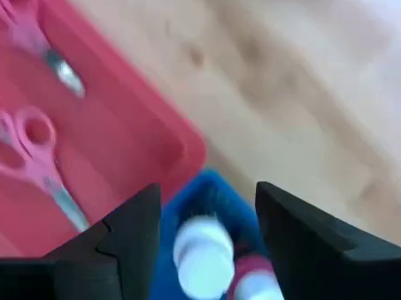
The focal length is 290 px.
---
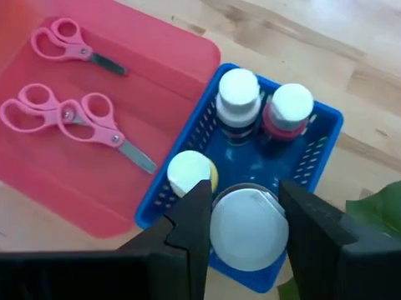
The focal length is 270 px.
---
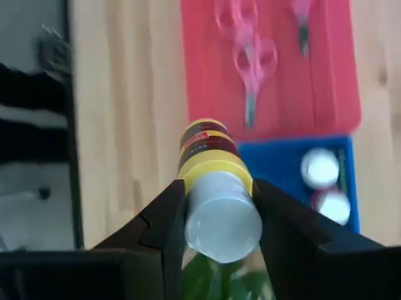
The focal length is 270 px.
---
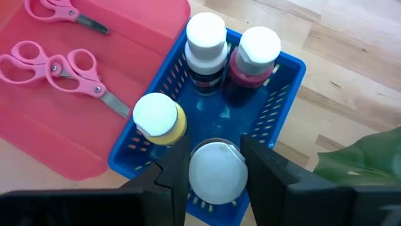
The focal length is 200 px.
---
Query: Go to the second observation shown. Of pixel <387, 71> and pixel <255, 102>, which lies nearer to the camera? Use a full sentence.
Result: Of pixel <387, 71> and pixel <255, 102>, nearest the camera position is pixel <255, 102>.
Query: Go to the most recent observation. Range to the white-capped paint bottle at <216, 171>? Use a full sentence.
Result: From where the picture was taken, the white-capped paint bottle at <216, 171> is about 91 mm away.
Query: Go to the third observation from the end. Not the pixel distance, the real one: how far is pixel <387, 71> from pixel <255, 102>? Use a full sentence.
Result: From pixel <387, 71> to pixel <255, 102> it is 200 mm.
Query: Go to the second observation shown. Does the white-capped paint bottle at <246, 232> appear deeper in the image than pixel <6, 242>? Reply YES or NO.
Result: NO
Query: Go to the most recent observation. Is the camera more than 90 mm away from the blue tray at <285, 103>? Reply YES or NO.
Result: YES
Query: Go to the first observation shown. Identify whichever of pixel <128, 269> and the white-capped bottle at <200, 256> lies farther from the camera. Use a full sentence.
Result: Looking at pixel <128, 269> and the white-capped bottle at <200, 256>, the one further back is the white-capped bottle at <200, 256>.
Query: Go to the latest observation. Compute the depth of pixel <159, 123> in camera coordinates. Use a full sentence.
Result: From where the picture was taken, pixel <159, 123> is about 120 mm away.
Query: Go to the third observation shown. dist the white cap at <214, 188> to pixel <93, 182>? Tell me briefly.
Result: Straight-line distance, the white cap at <214, 188> to pixel <93, 182>: 388 mm.
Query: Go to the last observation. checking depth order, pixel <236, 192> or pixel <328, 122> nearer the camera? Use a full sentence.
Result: Comparing how far pixel <236, 192> and pixel <328, 122> are from the camera, the nearer is pixel <236, 192>.
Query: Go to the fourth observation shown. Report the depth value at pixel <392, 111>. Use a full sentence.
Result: The range from the camera to pixel <392, 111> is 226 mm.
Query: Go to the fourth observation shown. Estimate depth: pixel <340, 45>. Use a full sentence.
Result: Looking through the camera, pixel <340, 45> is about 246 mm away.
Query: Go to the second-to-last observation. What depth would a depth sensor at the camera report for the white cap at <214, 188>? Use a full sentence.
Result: The photo places the white cap at <214, 188> at a depth of 98 mm.
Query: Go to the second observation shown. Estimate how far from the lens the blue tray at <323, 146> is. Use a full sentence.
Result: The depth of the blue tray at <323, 146> is 212 mm.
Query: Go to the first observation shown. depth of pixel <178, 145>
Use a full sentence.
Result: The depth of pixel <178, 145> is 241 mm.
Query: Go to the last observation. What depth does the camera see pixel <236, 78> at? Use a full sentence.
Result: From where the picture was taken, pixel <236, 78> is about 156 mm away.
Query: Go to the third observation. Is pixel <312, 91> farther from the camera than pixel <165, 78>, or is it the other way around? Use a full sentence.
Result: Comparing how far pixel <312, 91> and pixel <165, 78> are from the camera, the farther is pixel <165, 78>.
